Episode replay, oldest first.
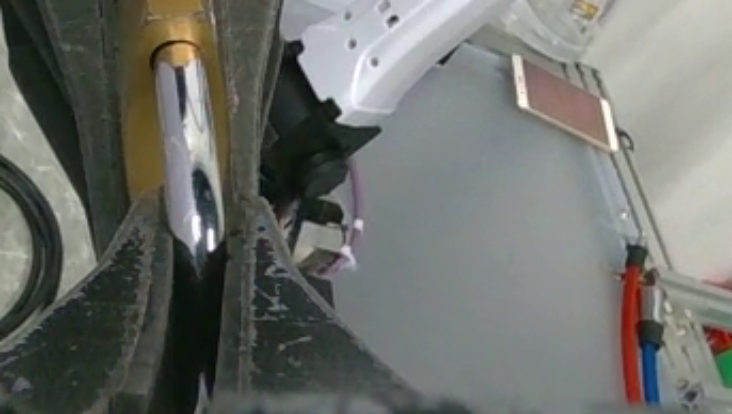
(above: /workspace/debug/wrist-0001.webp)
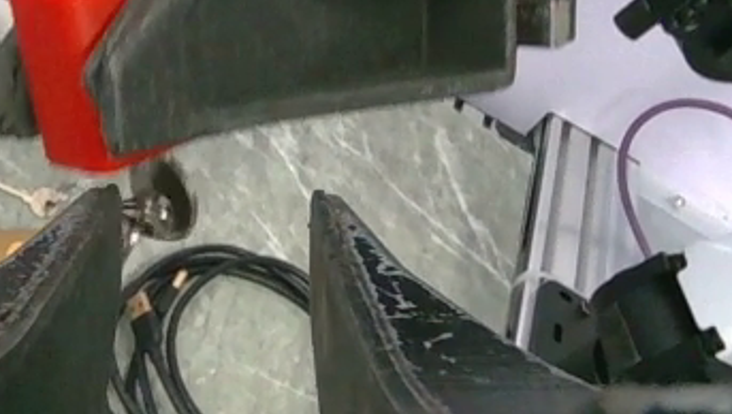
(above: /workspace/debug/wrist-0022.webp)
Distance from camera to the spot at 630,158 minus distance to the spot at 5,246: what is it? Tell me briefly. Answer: by 0.360 metres
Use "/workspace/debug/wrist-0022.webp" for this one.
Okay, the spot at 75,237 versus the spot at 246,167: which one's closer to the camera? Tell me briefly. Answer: The spot at 75,237 is nearer.
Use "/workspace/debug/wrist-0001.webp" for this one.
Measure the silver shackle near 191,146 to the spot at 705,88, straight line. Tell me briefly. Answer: That's roughly 1.542 metres.
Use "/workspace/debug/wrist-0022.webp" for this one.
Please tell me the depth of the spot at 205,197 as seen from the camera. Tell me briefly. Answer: About 0.602 metres from the camera.
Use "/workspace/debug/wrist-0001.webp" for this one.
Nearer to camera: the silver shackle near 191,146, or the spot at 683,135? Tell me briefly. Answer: Pretty sure it's the silver shackle near 191,146.
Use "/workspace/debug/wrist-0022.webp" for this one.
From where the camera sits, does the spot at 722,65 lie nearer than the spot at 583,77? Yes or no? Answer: yes
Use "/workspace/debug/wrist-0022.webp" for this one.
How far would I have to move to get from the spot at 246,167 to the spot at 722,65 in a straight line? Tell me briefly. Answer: The distance is about 0.406 metres.
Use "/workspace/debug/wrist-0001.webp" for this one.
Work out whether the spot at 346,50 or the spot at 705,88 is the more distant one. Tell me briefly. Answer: The spot at 705,88 is the farther one.
